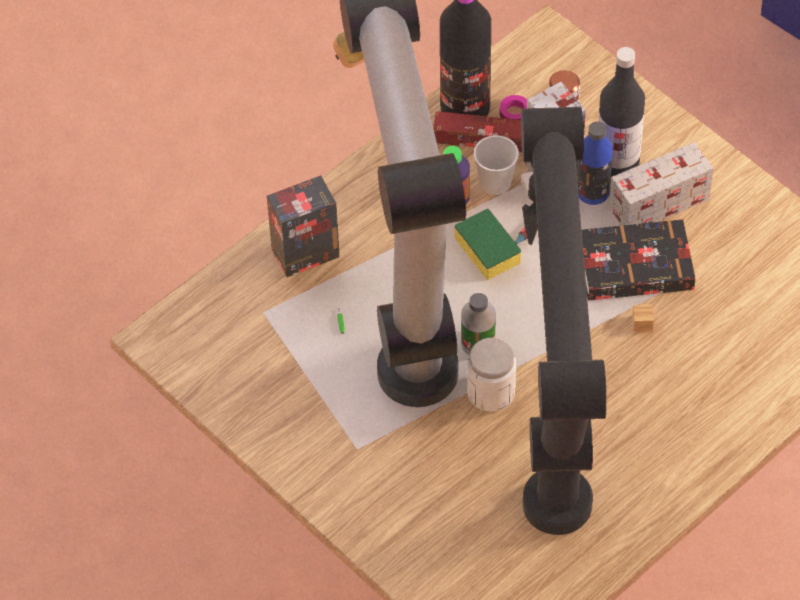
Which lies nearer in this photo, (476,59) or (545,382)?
(545,382)

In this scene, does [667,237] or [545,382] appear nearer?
[545,382]

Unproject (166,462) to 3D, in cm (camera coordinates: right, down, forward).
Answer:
(-45.6, 31.7, 548.8)

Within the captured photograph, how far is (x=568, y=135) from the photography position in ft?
14.13

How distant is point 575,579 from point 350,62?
3.025 ft

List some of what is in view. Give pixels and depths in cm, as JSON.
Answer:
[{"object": "bottle", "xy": [623, 113], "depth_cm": 468.2}]

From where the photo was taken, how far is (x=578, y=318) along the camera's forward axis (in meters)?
4.06

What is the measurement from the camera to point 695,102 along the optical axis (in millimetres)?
5968

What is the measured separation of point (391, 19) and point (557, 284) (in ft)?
1.87

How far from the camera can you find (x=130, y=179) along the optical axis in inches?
231.43

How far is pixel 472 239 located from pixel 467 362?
286mm

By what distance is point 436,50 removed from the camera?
6060 mm

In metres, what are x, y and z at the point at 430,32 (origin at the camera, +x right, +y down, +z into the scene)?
(0.066, -0.580, 6.088)

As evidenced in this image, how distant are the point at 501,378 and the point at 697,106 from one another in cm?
162.3

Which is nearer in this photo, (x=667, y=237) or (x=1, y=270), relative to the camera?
(x=667, y=237)

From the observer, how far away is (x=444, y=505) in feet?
14.71

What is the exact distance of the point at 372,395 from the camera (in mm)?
4602

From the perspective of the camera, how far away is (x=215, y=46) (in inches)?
239.24
